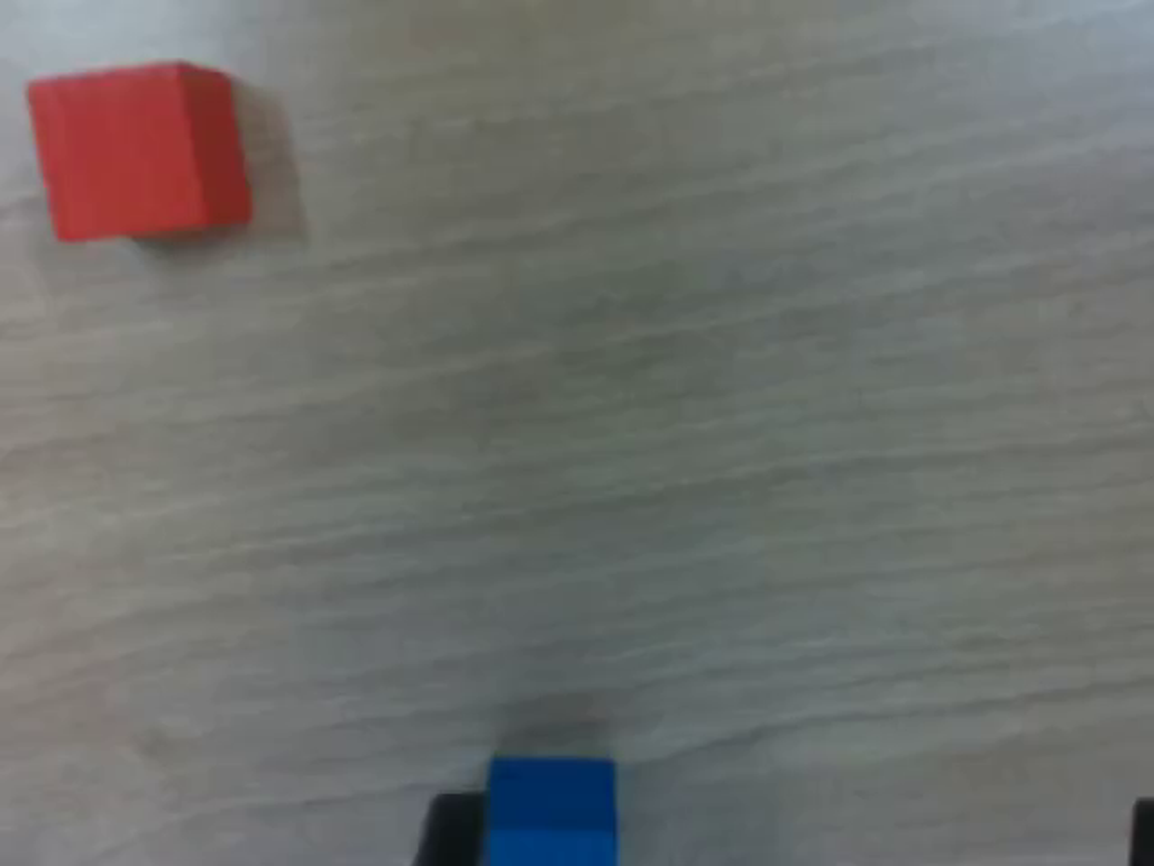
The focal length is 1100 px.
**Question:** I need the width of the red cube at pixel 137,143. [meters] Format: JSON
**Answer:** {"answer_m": 0.032}

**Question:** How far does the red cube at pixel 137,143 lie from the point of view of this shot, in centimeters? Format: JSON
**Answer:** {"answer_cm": 17.4}

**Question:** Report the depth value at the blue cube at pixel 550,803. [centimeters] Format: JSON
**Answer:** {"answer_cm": 20.9}

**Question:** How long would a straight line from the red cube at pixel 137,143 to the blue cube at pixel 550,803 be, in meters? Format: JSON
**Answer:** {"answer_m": 0.136}

